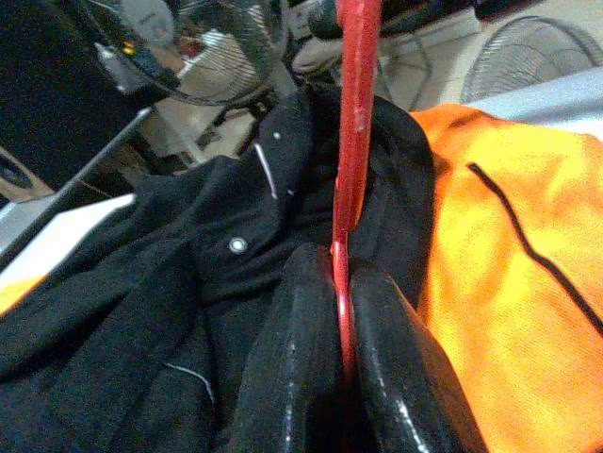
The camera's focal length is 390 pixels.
Of the two, pixel x=395, y=332 and pixel x=192, y=223, which is closest to the camera?
=> pixel x=395, y=332
Please determine how far apart pixel x=126, y=377 and pixel x=244, y=76 are. Measure in m.
=> 0.691
How far is it from pixel x=495, y=233 over to pixel x=480, y=137 (m)?
=> 0.077
